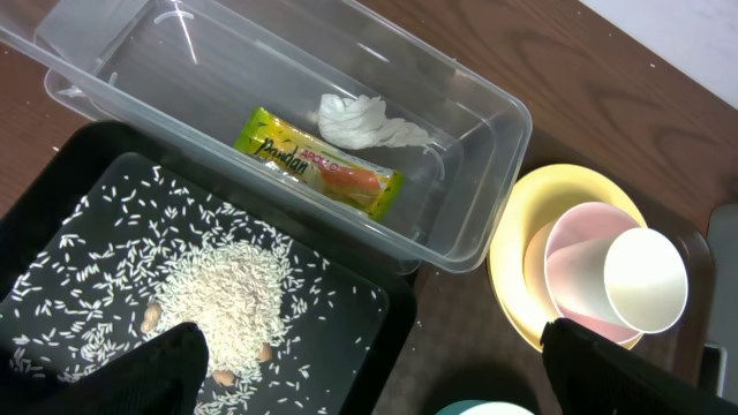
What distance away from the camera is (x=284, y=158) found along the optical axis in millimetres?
304

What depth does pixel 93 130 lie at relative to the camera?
263mm

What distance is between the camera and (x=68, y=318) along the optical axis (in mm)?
260

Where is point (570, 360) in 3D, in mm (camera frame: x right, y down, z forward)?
(45, 34, 84)

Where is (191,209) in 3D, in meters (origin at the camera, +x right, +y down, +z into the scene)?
(-0.142, 0.001, 0.293)

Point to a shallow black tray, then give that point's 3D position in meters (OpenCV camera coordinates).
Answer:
(69, 185), at (-0.218, -0.017, 0.267)

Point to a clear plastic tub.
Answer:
(484, 140)

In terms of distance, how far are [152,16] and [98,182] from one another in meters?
0.146

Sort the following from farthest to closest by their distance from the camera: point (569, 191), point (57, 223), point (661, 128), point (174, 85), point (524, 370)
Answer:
point (661, 128), point (569, 191), point (524, 370), point (174, 85), point (57, 223)

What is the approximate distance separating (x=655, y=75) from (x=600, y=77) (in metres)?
0.084

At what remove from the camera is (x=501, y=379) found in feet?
1.073

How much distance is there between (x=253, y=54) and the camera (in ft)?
1.080

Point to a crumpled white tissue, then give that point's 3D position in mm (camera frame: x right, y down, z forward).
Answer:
(367, 121), at (-4, -70, 305)

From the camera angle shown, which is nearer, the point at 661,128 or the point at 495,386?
the point at 495,386

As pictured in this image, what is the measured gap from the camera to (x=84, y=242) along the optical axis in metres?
0.271

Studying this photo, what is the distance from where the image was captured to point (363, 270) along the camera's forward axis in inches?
12.27

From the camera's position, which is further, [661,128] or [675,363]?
[661,128]

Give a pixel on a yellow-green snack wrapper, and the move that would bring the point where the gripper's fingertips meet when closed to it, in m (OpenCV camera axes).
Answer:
[321,175], offset (-0.041, -0.060, 0.214)

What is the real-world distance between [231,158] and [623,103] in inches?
17.13

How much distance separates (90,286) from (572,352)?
309mm

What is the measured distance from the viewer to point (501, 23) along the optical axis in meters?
0.406
